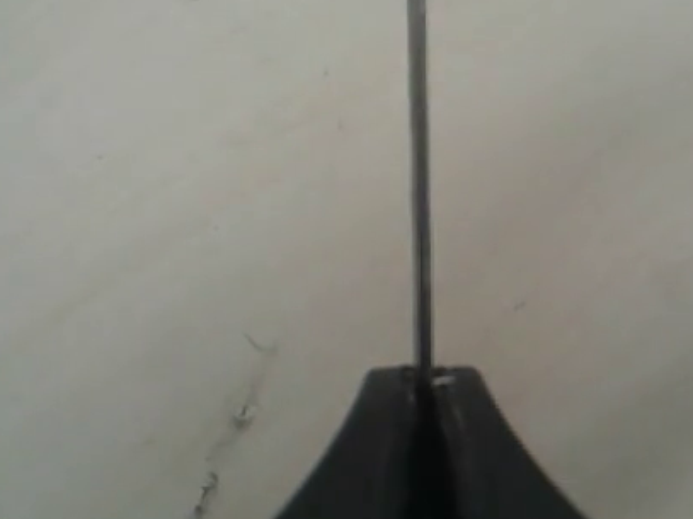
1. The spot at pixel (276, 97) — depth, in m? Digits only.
0.252
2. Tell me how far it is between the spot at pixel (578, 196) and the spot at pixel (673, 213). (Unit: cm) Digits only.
2.7
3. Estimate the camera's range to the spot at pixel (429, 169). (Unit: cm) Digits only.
24.3
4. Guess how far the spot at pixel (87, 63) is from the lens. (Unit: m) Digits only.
0.264
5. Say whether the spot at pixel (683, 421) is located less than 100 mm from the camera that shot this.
No.
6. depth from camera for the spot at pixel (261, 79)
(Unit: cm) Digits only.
25.3
